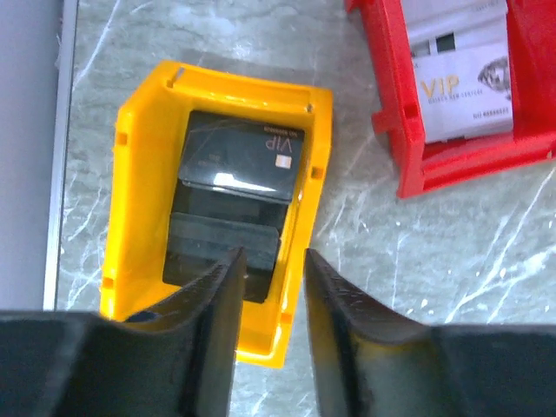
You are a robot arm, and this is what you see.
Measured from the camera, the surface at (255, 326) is twenty-three centimetres away.
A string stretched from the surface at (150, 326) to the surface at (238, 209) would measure nineteen centimetres.
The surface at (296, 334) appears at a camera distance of twenty-nine centimetres.
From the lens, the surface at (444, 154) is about twenty-four centimetres away.
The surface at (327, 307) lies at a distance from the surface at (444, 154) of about nineteen centimetres.
